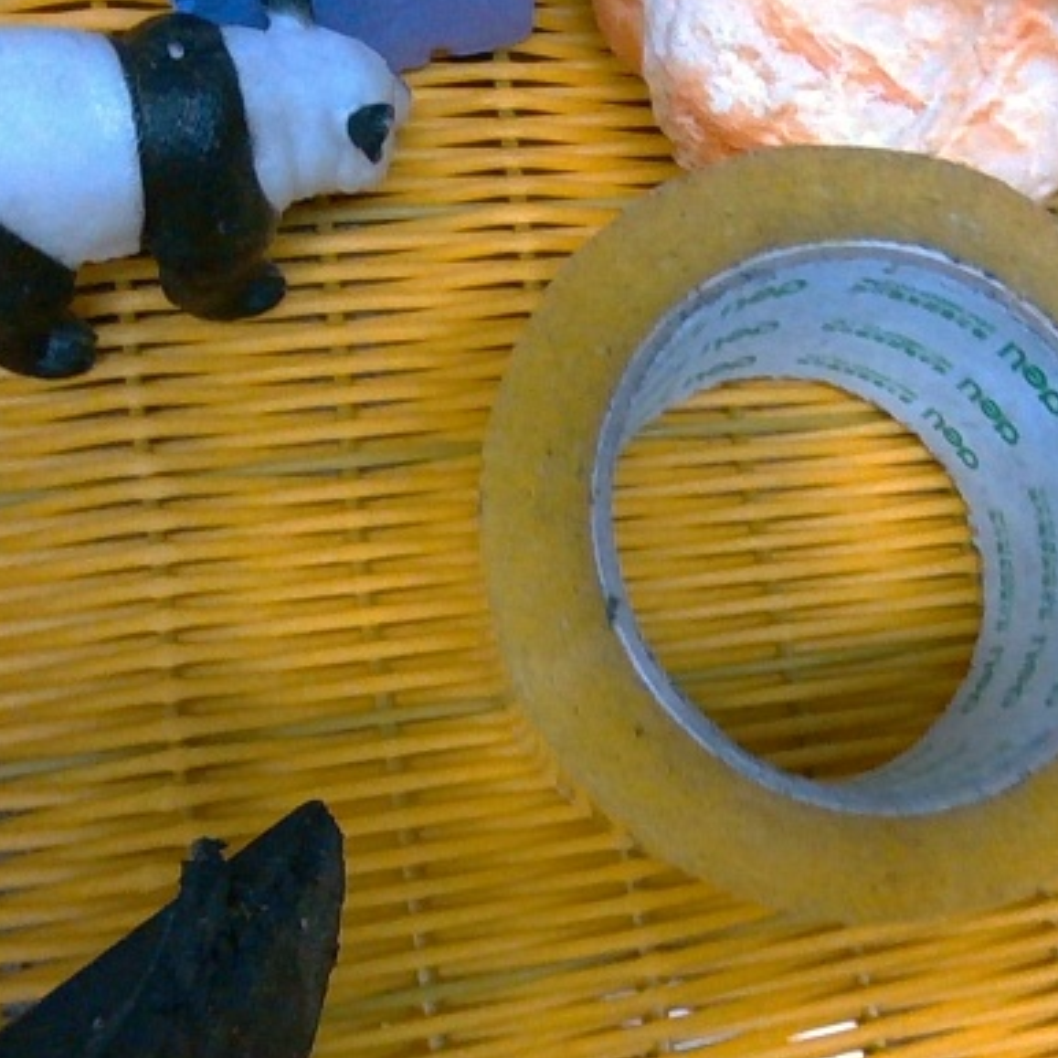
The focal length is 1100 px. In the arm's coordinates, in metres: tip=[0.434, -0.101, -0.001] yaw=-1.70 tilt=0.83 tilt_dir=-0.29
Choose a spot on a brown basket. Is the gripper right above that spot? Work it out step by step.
Brown basket: at (143, 604)
Going straight down, the gripper lands at: (709, 879)
Offset right in the image ≈ -0.084 m
Offset up in the image ≈ 0.044 m
Image right, in the arm's axes = (cos(yaw), sin(yaw)) = (cos(-1.70), sin(-1.70)) = (-0.129, -0.992)
Image up, in the arm's axes = (-sin(yaw), cos(yaw)) = (0.992, -0.129)
Move = offset right * image right + offset up * image up = -0.084 * (-0.129, -0.992) + 0.044 * (0.992, -0.129) = (0.054, 0.078) m
New position = tip + move = (0.434, -0.101) + (0.054, 0.078) = (0.488, -0.023) m
Length of the move = sqrt(0.054^2 + 0.078^2) = 0.095 m
Lined up (within 0.02 m)? 0.095 >= 0.02, so no
